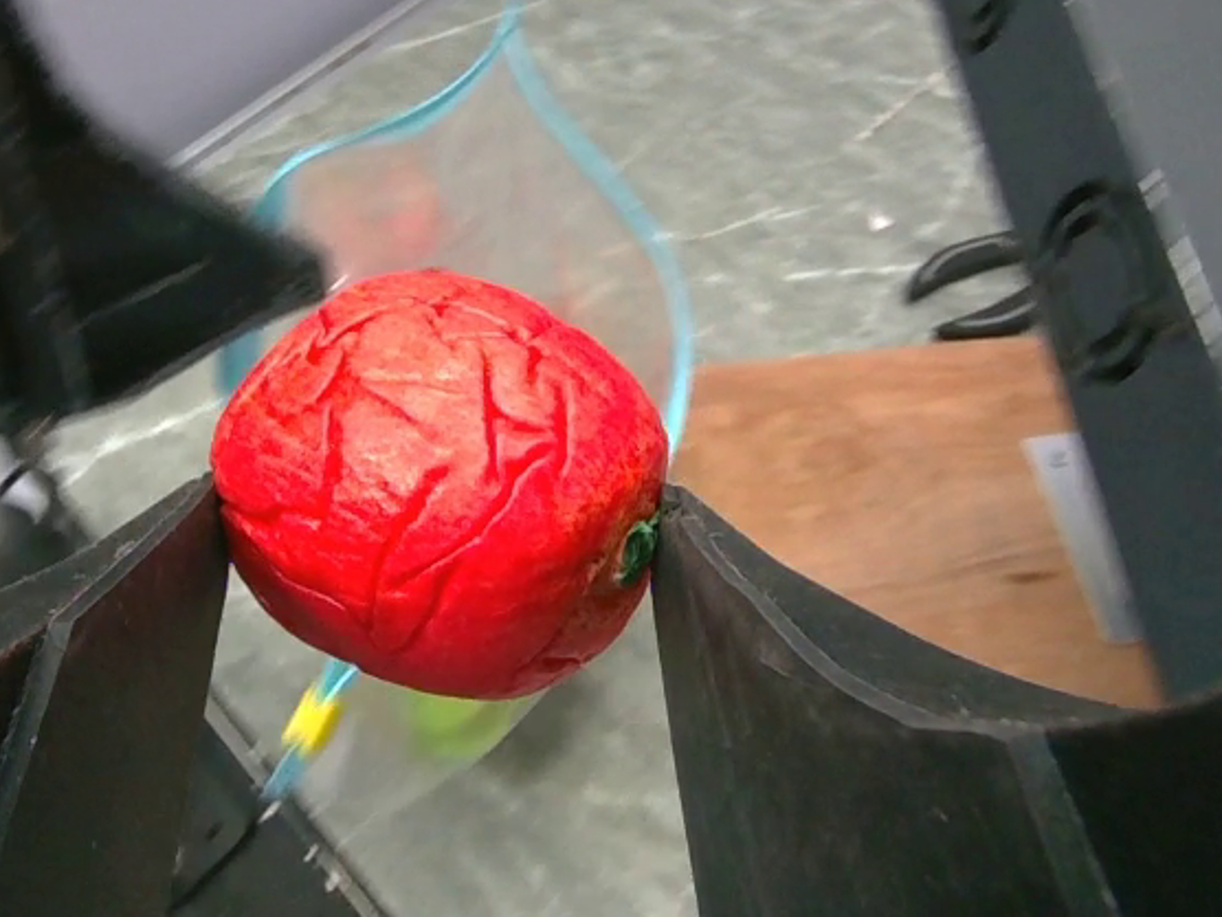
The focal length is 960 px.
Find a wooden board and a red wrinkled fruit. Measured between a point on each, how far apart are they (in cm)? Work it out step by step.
Wooden board: pixel (856, 456), depth ~ 46.0 cm
Red wrinkled fruit: pixel (440, 454), depth ~ 12.4 cm
Gap in the image plane ~ 19.1 cm
Depth gap = 46.0 - 12.4 = 33.6 cm
Distance = sqrt(gap in the image plane**2 + depth gap**2) = sqrt(19.1**2 + 33.6**2) = 38.6 cm
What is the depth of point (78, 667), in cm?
9.0
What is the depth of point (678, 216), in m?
0.56
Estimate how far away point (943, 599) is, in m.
0.42
